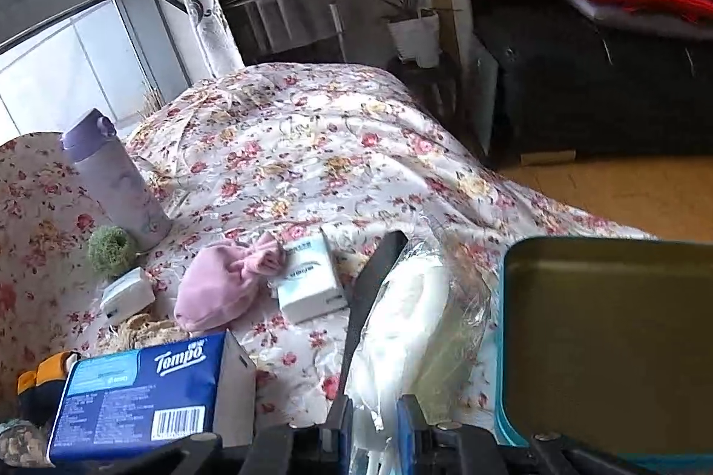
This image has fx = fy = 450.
Would the green knitted ball have to move leftward in the picture to reach its centre?
(1) no (2) yes
Answer: 1
To bring the green knitted ball to the middle of the view, should the viewport pan left or right?
(1) left (2) right
Answer: 1
If someone who confuses left with right were asked to point at the object on the right here, which would they point at, the lilac bottle at pixel (91,143) or the white tissue pack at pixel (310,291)?
(1) the lilac bottle (2) the white tissue pack
Answer: 1
Which side of the white tissue pack, left or right from the camera's view, is nearer to the lilac bottle at pixel (91,143) for a hand to reach in?
(1) right (2) left
Answer: 2
